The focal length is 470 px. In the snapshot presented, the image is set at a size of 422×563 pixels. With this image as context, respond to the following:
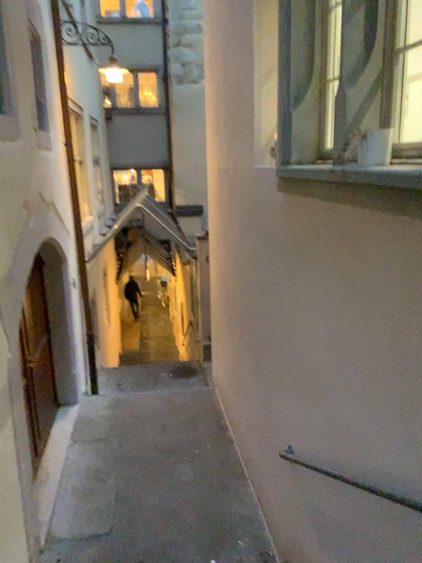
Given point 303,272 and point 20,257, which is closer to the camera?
point 303,272

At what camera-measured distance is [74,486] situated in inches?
166

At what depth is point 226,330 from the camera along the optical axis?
195 inches

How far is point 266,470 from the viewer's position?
3.56 m

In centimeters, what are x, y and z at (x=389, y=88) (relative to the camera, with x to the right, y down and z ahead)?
(74, -77, 193)

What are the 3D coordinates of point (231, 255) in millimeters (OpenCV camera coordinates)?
(199, -194, 4492)

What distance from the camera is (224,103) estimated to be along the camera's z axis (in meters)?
4.64

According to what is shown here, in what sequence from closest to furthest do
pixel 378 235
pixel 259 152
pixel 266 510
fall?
1. pixel 378 235
2. pixel 259 152
3. pixel 266 510

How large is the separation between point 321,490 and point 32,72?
3713 millimetres

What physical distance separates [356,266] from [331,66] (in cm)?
136

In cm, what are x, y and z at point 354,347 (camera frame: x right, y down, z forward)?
(59, 30, 192)

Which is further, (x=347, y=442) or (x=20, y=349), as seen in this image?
(x=20, y=349)

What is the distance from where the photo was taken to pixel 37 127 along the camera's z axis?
3895mm

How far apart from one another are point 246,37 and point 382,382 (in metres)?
2.81

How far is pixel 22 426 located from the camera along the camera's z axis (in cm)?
288

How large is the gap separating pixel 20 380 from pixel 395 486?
7.25 ft

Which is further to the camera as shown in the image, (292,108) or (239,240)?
(239,240)

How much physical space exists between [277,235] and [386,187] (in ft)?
4.64

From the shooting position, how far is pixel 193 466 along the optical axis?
445 cm

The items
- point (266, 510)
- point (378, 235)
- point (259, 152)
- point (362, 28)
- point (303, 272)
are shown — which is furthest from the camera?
point (266, 510)

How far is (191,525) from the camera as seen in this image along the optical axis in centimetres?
369

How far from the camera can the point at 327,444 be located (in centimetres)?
231

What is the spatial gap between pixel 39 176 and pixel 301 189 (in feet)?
7.71
